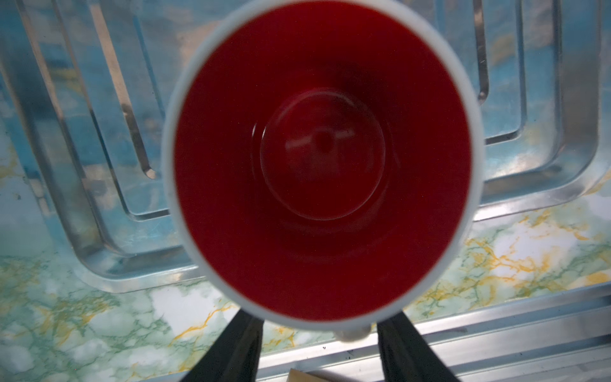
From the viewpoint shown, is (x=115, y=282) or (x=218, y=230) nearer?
(x=218, y=230)

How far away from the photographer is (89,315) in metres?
0.158

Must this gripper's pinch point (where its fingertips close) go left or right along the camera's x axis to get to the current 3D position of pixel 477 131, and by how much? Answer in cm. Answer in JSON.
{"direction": "right", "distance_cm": 4.0}

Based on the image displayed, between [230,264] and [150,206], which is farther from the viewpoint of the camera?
[150,206]

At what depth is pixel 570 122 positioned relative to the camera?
13.1 centimetres

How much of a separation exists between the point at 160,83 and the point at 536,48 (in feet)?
0.746

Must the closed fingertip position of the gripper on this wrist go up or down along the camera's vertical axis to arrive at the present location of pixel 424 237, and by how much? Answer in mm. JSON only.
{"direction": "up", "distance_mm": 32}

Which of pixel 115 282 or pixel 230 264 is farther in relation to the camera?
pixel 115 282

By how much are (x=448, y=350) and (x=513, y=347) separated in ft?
0.155

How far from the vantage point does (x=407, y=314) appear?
0.509ft

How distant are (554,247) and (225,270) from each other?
0.207m

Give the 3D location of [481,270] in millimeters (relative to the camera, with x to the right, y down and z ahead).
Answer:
(113, 61, 149)

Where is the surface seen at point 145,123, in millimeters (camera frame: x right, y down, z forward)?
(-111, -32, 135)

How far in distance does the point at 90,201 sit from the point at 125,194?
25mm

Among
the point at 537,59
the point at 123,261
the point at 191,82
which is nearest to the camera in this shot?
the point at 191,82

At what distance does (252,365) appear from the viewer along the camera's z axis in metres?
0.081

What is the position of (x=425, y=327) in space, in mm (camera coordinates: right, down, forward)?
(78, 103, 157)

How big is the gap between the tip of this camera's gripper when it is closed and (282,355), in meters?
0.105

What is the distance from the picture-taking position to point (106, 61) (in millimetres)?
130

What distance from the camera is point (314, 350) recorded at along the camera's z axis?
0.161m

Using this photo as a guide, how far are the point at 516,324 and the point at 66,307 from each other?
328 millimetres

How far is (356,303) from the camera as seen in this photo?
6.7 centimetres

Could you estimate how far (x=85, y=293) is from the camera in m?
0.155

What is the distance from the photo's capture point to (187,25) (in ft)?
0.414

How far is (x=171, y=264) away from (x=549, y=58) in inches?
10.48

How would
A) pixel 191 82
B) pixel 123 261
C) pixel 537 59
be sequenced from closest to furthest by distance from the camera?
pixel 191 82 → pixel 537 59 → pixel 123 261

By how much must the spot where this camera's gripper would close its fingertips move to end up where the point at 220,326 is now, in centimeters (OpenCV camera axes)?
(-7.2, 5.3, 6.4)
